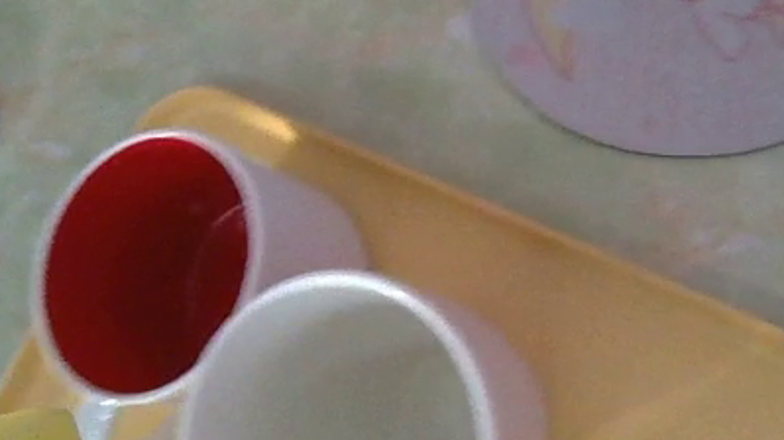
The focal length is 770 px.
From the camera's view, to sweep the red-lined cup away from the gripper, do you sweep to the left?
yes
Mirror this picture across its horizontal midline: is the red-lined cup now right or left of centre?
left
